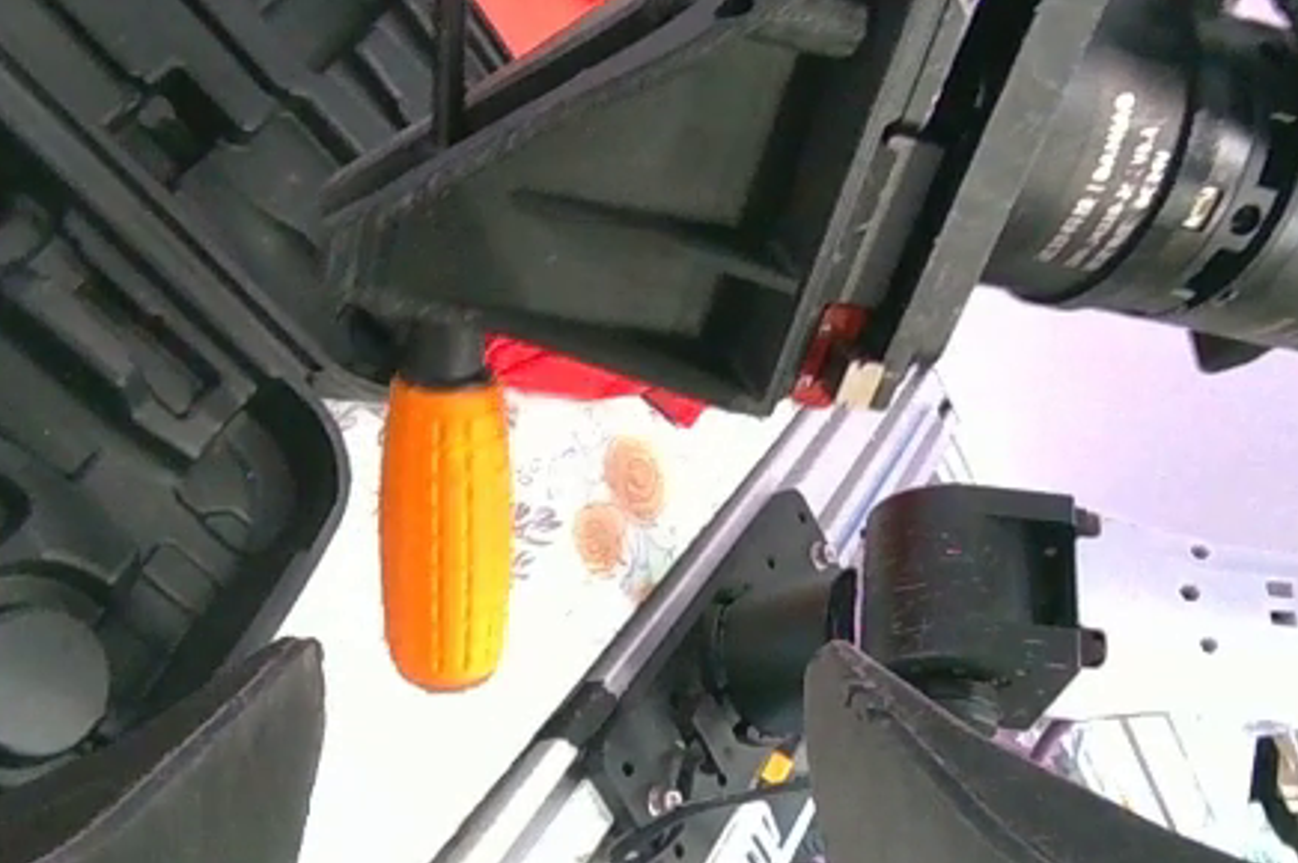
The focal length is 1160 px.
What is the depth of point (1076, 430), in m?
0.726
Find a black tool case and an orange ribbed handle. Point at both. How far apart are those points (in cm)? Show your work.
Black tool case: at (1, 75), depth ≈ 28.5 cm
Orange ribbed handle: at (445, 447), depth ≈ 21.2 cm
Gap across the image ≈ 15.5 cm
Depth gap = 28.5 − 21.2 = 7.3 cm
Straight-line distance = √(gap across the image² + depth gap²) = √(15.5² + 7.3²) = 17.1 cm
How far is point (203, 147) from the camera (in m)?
0.343
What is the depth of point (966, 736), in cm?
11.0
